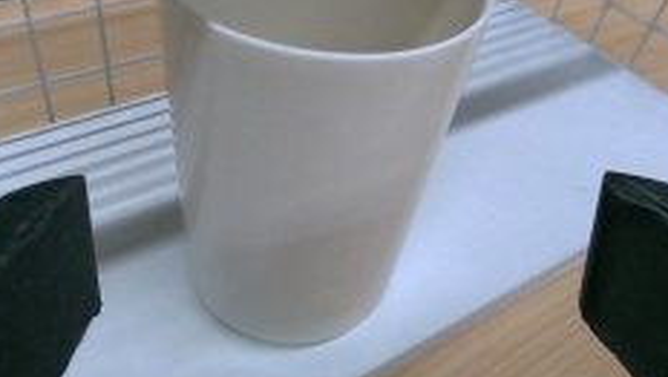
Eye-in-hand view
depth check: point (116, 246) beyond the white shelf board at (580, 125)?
No.
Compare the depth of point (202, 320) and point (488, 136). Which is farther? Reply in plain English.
Farther: point (488, 136)
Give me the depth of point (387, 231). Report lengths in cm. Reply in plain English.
About 15.9 centimetres.
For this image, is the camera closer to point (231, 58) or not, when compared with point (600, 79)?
Yes.
